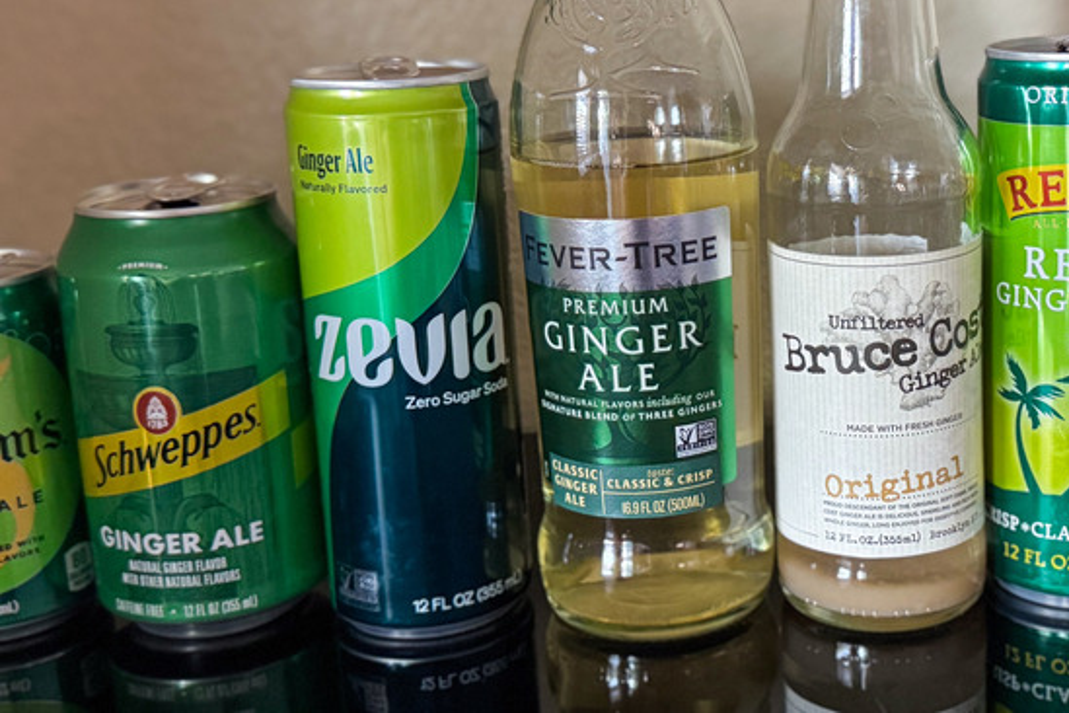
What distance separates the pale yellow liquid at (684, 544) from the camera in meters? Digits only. 0.638
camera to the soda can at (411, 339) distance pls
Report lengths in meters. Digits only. 0.613
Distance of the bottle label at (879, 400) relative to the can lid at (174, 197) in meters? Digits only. 0.199
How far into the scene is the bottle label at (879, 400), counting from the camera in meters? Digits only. 0.611
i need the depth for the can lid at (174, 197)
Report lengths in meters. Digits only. 0.619
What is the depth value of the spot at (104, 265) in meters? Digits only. 0.605
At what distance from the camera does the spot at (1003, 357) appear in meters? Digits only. 0.630
